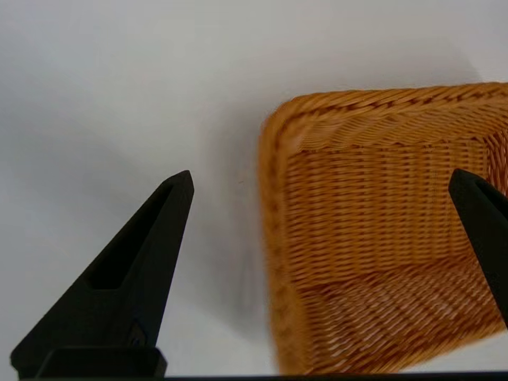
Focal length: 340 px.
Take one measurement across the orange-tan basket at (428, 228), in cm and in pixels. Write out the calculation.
True span ≈ 20.4 cm
Edge pixels: (426, 88), (441, 354)
Span in pixels = √((441 − 426)² + (354 − 88)²) = 266 px
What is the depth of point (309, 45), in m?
0.270
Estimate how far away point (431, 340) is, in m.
0.271
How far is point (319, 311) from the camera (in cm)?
28.1
